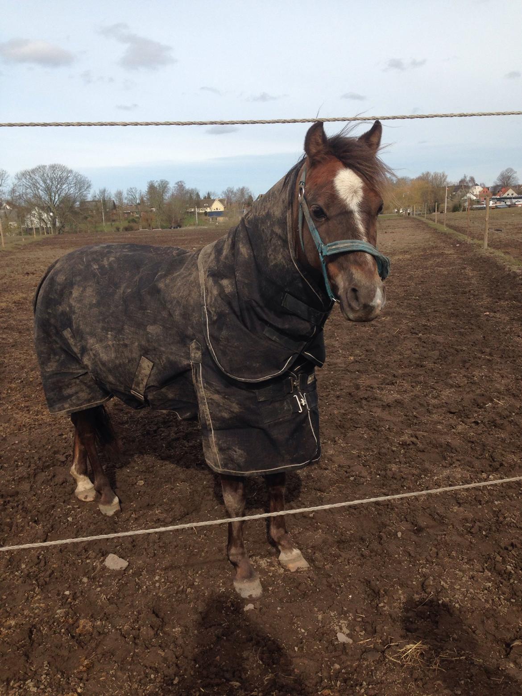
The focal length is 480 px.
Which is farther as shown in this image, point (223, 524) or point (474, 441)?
point (474, 441)

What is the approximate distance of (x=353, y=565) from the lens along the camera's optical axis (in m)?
3.02

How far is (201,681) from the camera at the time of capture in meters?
2.30

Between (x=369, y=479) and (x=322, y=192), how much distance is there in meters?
2.56

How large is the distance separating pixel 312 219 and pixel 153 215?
7681 cm

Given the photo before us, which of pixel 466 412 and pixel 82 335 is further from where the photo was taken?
pixel 466 412

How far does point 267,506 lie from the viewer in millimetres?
3672

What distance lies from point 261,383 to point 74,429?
2.69 m

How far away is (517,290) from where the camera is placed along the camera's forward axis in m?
10.6

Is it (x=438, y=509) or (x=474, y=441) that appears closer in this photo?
(x=438, y=509)

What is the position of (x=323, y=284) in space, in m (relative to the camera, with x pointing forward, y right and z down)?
(2.41, 0.32, -0.32)

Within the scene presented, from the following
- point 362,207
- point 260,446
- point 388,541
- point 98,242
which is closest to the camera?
point 362,207

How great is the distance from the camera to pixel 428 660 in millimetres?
2344

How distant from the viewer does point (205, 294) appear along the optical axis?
260 centimetres

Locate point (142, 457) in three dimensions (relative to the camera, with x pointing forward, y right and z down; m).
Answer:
(4.50, -1.12, 1.03)

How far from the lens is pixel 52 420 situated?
17.4 ft

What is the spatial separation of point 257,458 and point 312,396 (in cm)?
50

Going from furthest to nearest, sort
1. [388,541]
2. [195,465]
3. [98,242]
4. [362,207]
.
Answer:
1. [98,242]
2. [195,465]
3. [388,541]
4. [362,207]

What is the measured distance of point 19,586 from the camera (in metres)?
2.97

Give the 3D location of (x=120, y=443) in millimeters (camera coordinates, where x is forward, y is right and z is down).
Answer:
(4352, -1276, 866)

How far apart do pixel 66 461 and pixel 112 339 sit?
194 centimetres

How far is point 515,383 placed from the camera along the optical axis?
573 centimetres

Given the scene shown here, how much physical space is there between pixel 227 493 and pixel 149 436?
220cm
